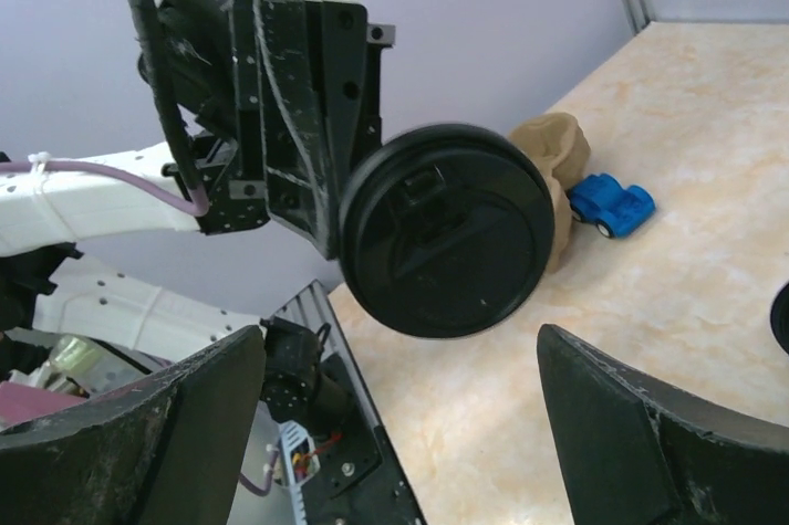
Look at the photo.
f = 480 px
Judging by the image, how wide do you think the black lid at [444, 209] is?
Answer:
Best guess: 8.2 cm.
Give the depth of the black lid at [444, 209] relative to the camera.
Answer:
Its depth is about 17.5 cm.
